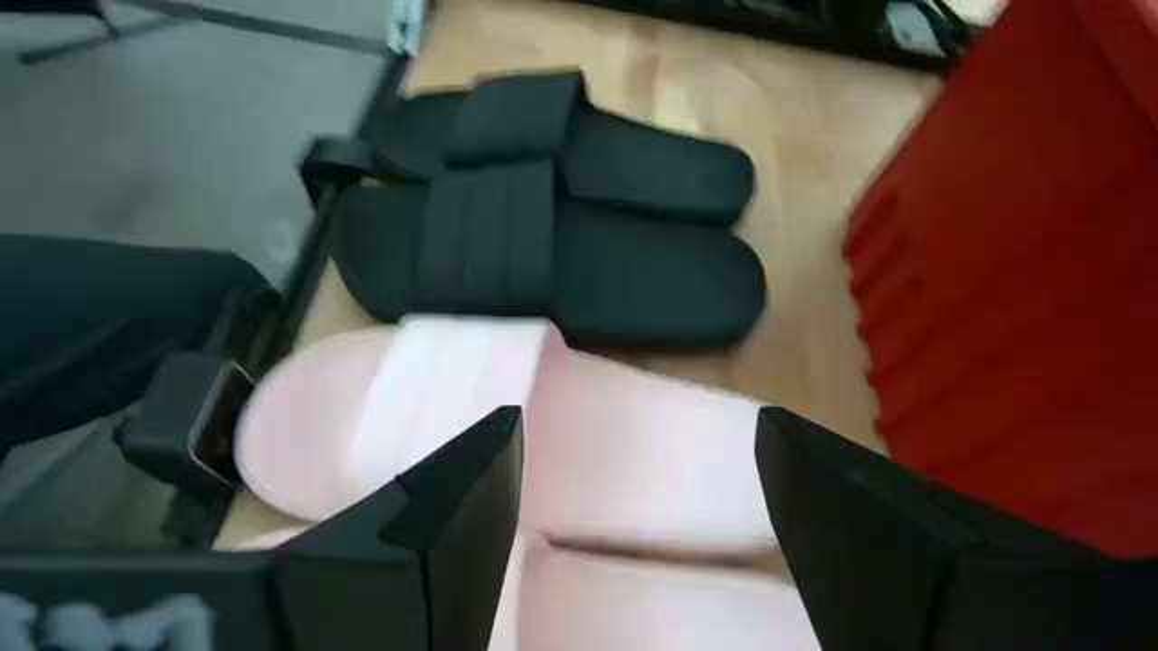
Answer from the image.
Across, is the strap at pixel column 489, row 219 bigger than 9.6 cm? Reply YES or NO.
NO.
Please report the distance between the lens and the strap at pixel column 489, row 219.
292 mm.
